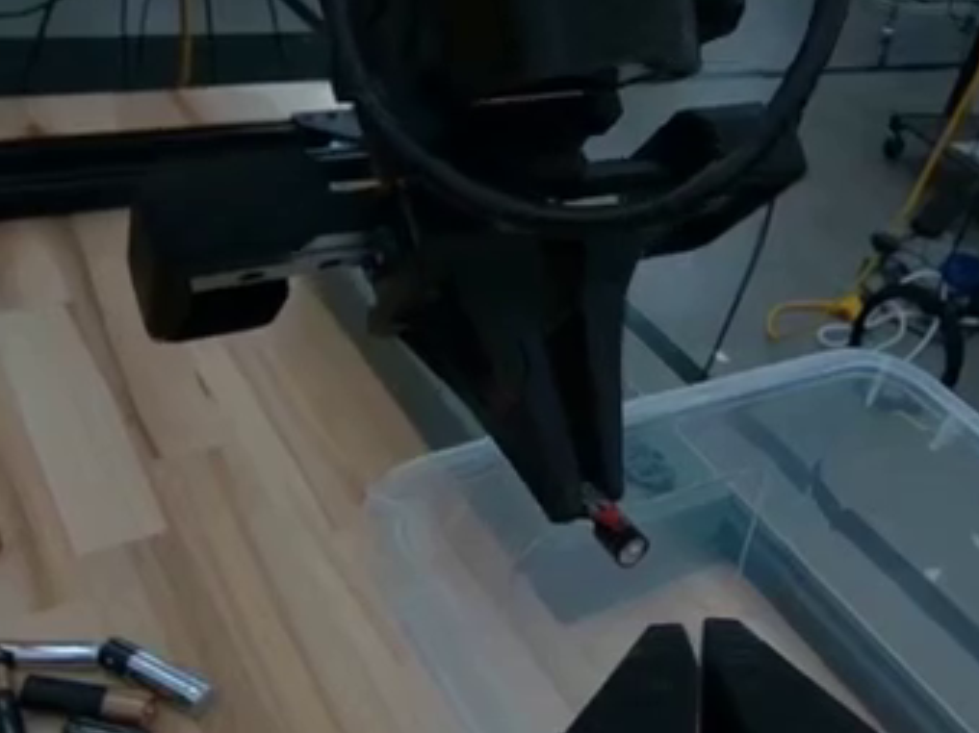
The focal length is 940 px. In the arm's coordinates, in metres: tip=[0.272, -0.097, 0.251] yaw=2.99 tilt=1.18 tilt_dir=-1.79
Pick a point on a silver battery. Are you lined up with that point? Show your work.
Silver battery: pixel (125, 656)
Where the gripper would land, going straight down: below the picture
Gap right in the picture ≈ -0.162 m
Gap up in the picture ≈ 0.165 m
Picture right, in the arm's axes = (cos(yaw), sin(yaw)) = (cos(2.99), sin(2.99)) = (-0.989, 0.151)
Picture up, in the arm's axes = (-sin(yaw), cos(yaw)) = (-0.151, -0.989)
Move = gap right * picture right + gap up * picture up = -0.162 * (-0.989, 0.151) + 0.165 * (-0.151, -0.989) = (0.135, -0.188) m
Target = tip + move = (0.272, -0.097) + (0.135, -0.188) = (0.407, -0.285) m
Distance to move = sqrt(0.135^2 + (-0.188)^2) = 0.231 m
Lined up (within 0.02 m)? 0.231 >= 0.02, so no
